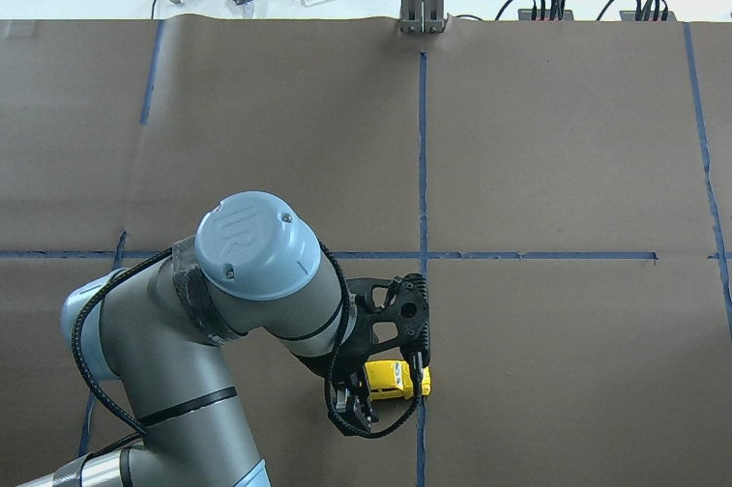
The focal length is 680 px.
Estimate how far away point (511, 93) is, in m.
0.989
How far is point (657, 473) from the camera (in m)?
0.798
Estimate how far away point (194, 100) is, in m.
0.980
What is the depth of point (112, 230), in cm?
90.4
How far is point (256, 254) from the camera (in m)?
0.460
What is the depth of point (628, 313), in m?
0.868
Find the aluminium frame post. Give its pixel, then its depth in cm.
(422, 11), 99.0 cm
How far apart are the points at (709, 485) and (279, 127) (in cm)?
74.7
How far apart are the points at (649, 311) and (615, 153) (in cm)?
24.5
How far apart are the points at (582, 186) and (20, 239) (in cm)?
76.0
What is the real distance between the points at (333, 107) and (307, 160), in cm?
9.7
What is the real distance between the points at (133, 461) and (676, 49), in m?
0.949
